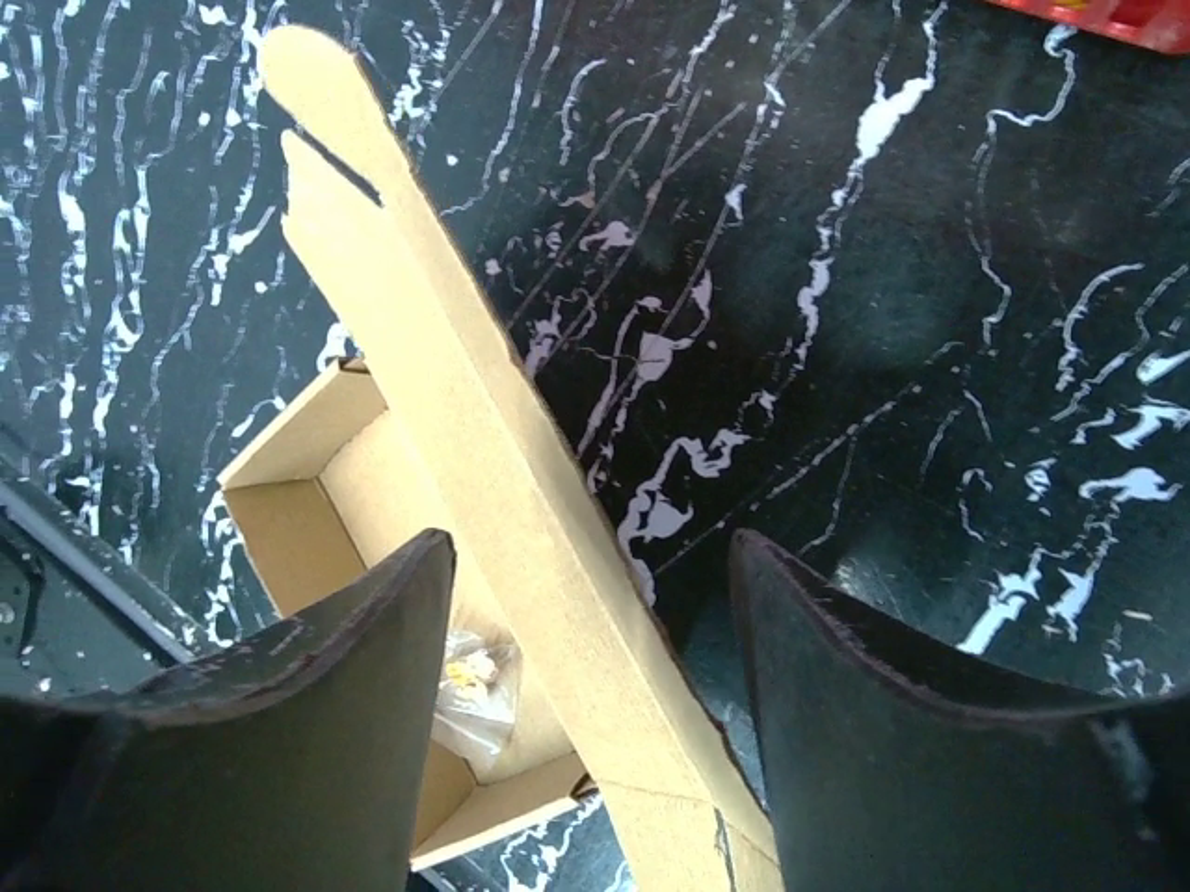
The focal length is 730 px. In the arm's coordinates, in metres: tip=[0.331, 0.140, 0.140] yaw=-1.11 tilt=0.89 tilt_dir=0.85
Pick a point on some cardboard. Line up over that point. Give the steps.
Cardboard: pixel (523, 519)
Spot straight below the gripper: (747, 483)
Offset right in the image ~ -0.035 m
Offset up in the image ~ -0.001 m
Image right, in the arm's axes = (cos(yaw), sin(yaw)) = (cos(-1.11), sin(-1.11)) = (0.445, -0.896)
Image up, in the arm's axes = (-sin(yaw), cos(yaw)) = (0.896, 0.445)
Move = offset right * image right + offset up * image up = -0.035 * (0.445, -0.896) + (-0.001) * (0.896, 0.445) = (-0.016, 0.031) m
New position = tip + move = (0.331, 0.140) + (-0.016, 0.031) = (0.315, 0.171) m
Distance to move = sqrt((-0.016)**2 + 0.031**2) = 0.035 m
Already lined up (within 0.02 m)? 0.035 >= 0.02, so no
